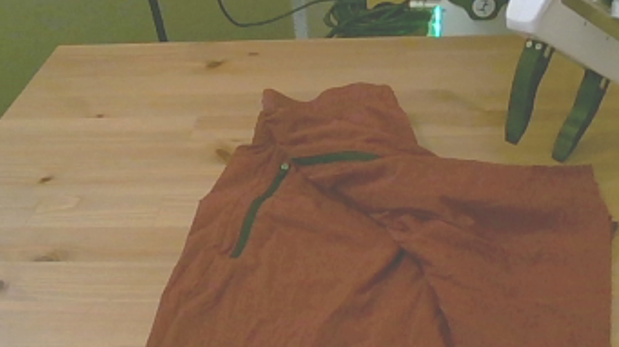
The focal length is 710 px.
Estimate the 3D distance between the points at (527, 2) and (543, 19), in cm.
2.1
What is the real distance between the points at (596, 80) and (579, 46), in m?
0.063
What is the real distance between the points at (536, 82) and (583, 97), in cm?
9.4
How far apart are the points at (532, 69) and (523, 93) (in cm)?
2.5
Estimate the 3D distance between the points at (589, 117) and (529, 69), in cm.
11.0
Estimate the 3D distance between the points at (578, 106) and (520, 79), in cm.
9.7
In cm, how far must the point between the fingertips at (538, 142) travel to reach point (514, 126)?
4.8
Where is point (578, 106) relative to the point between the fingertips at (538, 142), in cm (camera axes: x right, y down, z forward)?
4.8, -3.7, 2.5
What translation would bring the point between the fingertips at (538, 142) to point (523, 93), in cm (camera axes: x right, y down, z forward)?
-2.3, -5.0, -3.7
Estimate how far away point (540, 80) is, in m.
0.685
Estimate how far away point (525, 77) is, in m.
0.688
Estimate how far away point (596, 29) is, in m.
0.709
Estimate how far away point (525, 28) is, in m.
0.662
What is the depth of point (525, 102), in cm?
68.5
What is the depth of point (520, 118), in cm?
68.9
